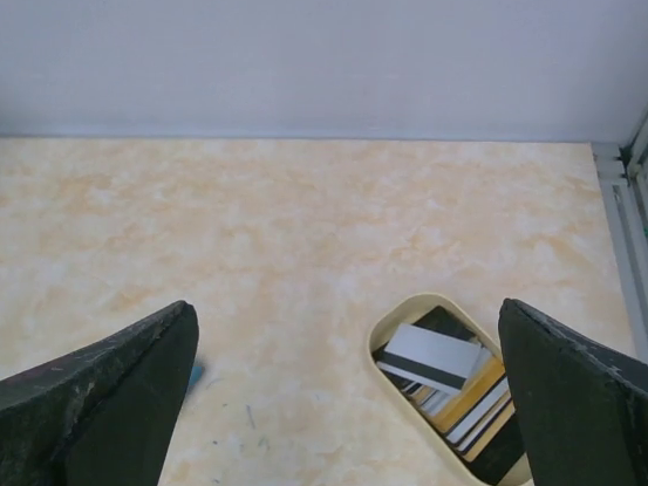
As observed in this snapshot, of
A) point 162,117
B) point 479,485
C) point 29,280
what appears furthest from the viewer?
point 162,117

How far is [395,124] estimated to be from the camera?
66.7 cm

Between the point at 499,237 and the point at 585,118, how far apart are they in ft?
0.668

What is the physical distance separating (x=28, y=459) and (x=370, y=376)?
44.5cm

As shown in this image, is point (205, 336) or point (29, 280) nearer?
point (205, 336)

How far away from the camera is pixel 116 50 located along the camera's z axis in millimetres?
638

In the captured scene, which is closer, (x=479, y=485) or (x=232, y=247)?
(x=479, y=485)

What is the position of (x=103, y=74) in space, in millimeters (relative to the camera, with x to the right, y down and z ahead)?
(-284, -218, 672)

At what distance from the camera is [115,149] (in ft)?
2.405

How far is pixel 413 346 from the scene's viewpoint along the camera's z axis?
47.3 cm

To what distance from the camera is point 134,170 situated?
0.704m

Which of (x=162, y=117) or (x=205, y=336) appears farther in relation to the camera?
(x=162, y=117)

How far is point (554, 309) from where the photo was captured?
0.510 meters

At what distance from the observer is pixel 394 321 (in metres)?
0.506

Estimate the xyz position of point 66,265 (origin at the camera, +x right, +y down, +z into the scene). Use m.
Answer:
(-0.308, 0.027, 0.629)

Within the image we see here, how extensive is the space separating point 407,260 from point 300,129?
250mm

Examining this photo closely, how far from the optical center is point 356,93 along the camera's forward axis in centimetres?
63.5

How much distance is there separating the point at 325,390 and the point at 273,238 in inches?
7.72

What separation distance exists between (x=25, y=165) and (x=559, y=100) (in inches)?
28.51

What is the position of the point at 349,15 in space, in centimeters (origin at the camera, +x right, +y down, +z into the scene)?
(2.9, -24.9, 55.1)

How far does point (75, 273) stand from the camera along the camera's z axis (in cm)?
61.9

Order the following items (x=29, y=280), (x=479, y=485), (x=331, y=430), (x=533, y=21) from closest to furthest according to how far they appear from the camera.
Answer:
1. (x=479, y=485)
2. (x=331, y=430)
3. (x=533, y=21)
4. (x=29, y=280)

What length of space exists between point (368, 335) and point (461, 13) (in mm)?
355
